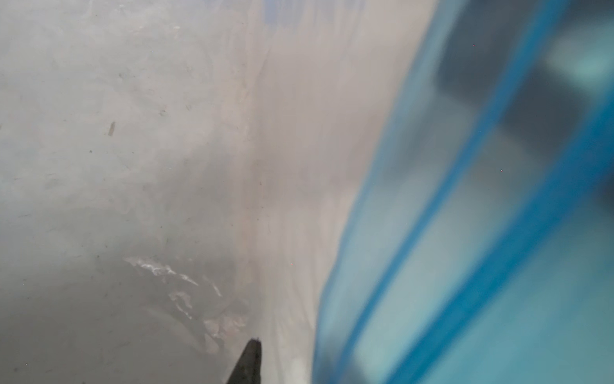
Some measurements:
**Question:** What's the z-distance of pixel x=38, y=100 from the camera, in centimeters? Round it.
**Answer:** Depth: 14 centimeters.

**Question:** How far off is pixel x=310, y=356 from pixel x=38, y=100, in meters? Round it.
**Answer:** Estimated: 0.20 meters.

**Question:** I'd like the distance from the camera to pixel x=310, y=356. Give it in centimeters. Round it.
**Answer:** About 14 centimeters.

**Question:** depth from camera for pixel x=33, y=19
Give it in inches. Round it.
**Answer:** 6 inches, roughly.

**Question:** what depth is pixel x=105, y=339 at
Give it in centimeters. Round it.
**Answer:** Its depth is about 12 centimeters.

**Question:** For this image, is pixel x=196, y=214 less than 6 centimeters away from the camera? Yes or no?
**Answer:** no

